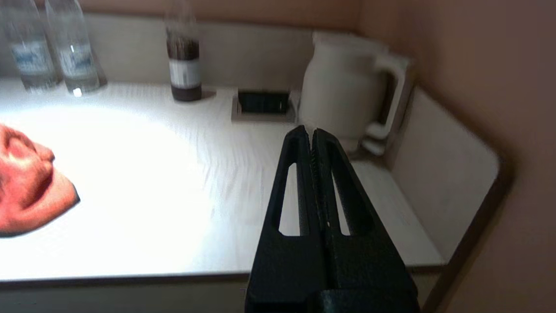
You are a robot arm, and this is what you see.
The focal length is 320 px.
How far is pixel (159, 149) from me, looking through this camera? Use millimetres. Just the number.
542
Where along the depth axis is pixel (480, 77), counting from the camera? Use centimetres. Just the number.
35.5
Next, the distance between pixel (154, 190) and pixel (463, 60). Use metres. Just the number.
0.444
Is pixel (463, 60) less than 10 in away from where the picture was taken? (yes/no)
no
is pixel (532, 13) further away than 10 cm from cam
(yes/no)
yes
